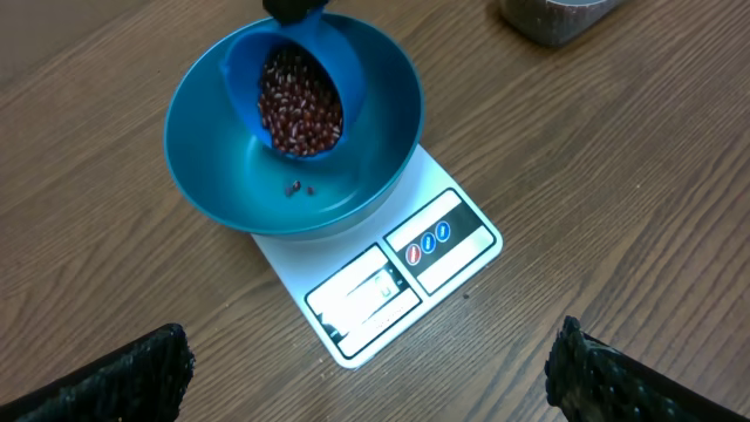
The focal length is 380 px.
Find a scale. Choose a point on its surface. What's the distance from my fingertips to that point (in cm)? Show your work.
Where the fingertips would meet: at (373, 347), depth ≈ 9.5 cm
Scale: at (366, 277), depth ≈ 28.0 cm
Forward = object depth − fingertip depth = 28.0 − 9.5 = 18.5 cm
Right of the fingertips ≈ -0.7 cm
Down from the fingertips ≈ 1.4 cm
Straight-line distance = √(forward² + right² + down²) = √(18.5² + (-0.7)² + 1.4²) = 18.6 cm
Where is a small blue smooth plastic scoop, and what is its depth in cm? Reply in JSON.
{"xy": [311, 34], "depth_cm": 22.7}
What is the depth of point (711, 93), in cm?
33.4
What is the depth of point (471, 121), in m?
0.345
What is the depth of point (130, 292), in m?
0.312
